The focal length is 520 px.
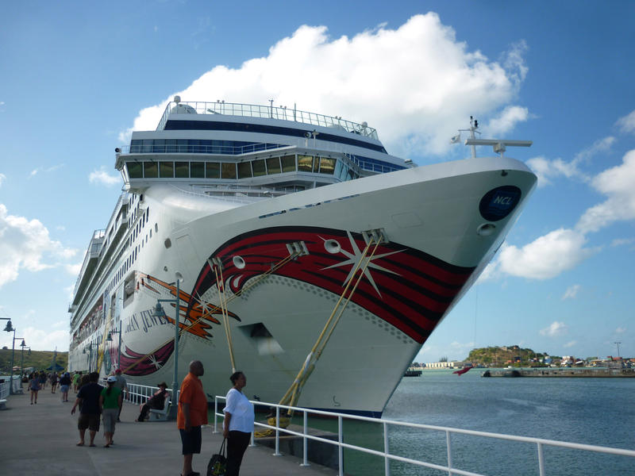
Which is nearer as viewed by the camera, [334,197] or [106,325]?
[334,197]

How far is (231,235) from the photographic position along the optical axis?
1362 centimetres

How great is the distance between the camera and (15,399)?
82.9ft

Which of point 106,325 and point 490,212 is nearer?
point 490,212

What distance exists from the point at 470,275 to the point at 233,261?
19.7ft

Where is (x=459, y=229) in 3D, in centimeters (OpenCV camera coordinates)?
(296, -17, 1094)

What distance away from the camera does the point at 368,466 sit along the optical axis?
39.6 feet

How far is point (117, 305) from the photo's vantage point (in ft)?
95.5

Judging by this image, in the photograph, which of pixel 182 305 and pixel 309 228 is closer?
pixel 309 228

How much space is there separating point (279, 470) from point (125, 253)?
72.2 ft

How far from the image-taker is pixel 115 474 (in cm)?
679

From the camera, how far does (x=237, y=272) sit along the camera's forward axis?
13781 mm

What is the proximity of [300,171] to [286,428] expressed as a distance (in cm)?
990

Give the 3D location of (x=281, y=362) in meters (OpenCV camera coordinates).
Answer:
(-0.96, 3.33, 13.95)

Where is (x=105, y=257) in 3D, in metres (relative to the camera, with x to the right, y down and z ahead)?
(-16.05, 1.48, 39.72)

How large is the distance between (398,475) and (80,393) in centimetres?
673

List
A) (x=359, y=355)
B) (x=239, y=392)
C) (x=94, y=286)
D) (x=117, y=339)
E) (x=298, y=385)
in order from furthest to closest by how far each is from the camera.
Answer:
(x=94, y=286)
(x=117, y=339)
(x=359, y=355)
(x=298, y=385)
(x=239, y=392)

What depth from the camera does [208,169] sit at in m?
19.1

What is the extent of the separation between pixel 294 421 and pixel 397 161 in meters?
13.0

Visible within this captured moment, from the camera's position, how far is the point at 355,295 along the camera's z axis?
12031 mm

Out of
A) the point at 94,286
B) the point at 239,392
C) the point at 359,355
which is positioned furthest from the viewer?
the point at 94,286

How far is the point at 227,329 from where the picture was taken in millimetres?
13883

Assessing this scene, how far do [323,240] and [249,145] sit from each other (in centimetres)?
946
